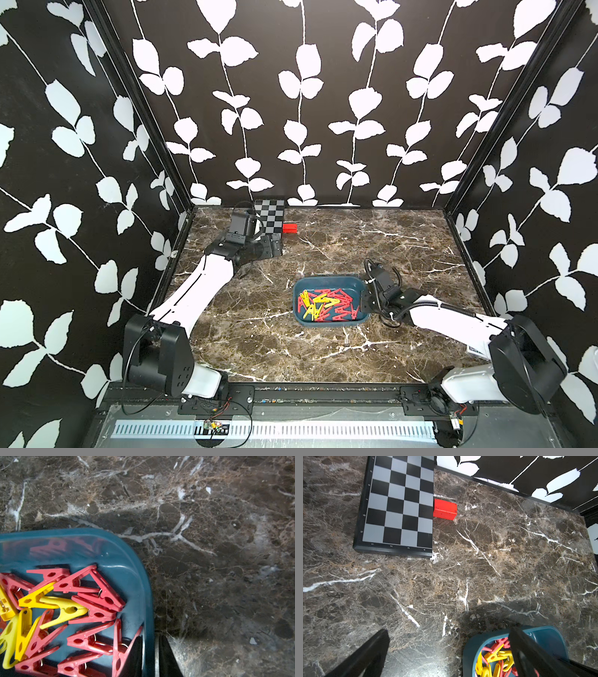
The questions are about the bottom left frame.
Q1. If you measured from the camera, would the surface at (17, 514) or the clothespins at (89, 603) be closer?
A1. The clothespins at (89, 603).

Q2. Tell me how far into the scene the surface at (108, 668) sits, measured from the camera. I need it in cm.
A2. 13.6 centimetres.

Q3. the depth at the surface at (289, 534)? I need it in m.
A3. 0.125 metres.

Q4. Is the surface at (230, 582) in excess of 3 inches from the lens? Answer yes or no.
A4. Yes.

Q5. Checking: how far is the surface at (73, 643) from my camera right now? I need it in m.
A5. 0.138 metres.

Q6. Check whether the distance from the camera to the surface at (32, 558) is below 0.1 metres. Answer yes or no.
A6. No.

